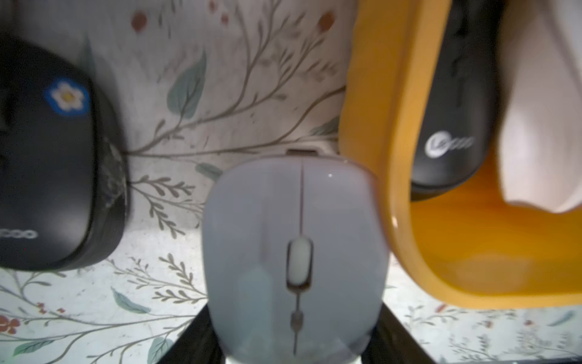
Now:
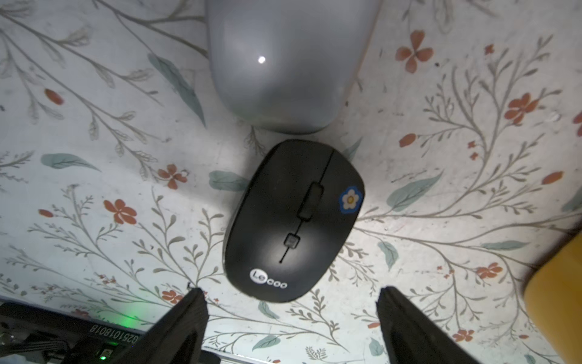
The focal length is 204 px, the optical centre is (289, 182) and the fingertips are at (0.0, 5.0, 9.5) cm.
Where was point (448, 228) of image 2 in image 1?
[259, 122]
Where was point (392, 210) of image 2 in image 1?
[182, 119]
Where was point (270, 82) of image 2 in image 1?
out of view
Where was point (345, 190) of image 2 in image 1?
[51, 83]
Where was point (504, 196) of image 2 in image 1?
[292, 61]
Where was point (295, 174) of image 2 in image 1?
out of view
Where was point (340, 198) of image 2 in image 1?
[49, 95]
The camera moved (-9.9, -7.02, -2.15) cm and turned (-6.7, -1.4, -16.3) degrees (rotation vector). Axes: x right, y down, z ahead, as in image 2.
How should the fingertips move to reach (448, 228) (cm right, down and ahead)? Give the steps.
Same point in image 1: (259, 122)
Lens distortion: small
With the camera's turn undone = (259, 122) rotated by (6.7, 1.4, 16.3) degrees = (285, 90)
Parallax in x = 285 - 448 = -163 px
Pixels from centre = 285 - 289 = -4 px
Depth = (focal length * move right - pixels from centre * move ahead) / parallax = (204 * (-9.9) - (-4) * (-2.15)) / (-163) = (-2019.6 - 8.6) / (-163) = -2028.2 / (-163) = 12.4 cm
Right of the camera = (x - centre x) * depth / focal length = (448 - 289) * 12.4 / 204 = 9.7 cm
Down from the camera = (y - centre y) * depth / focal length = (228 - 182) * 12.4 / 204 = 2.8 cm
From the fingertips = (right, down, depth) - fingertips = (9.7, 2.8, 12.4) - (0.0, 5.0, 9.5) = (9.7, -2.2, 2.9) cm
Between the fingers? no
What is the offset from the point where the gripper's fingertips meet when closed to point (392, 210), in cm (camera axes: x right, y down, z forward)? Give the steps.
Same point in image 1: (182, 119)
Lens distortion: small
With the camera's turn undone = (182, 119) rotated by (6.7, 1.4, 16.3) degrees = (209, 64)
Parallax in x = 209 - 392 = -183 px
Pixels from centre = 209 - 289 = -80 px
Depth = (focal length * move right - pixels from centre * move ahead) / parallax = (204 * (-9.9) - (-80) * (-2.15)) / (-183) = (-2019.6 - 172) / (-183) = -2191.6 / (-183) = 12.0 cm
Right of the camera = (x - centre x) * depth / focal length = (392 - 289) * 12.0 / 204 = 6.1 cm
Down from the camera = (y - centre y) * depth / focal length = (210 - 182) * 12.0 / 204 = 1.6 cm
From the fingertips = (right, down, depth) - fingertips = (6.1, 1.6, 12.0) - (0.0, 5.0, 9.5) = (6.1, -3.4, 2.5) cm
Between the fingers? no
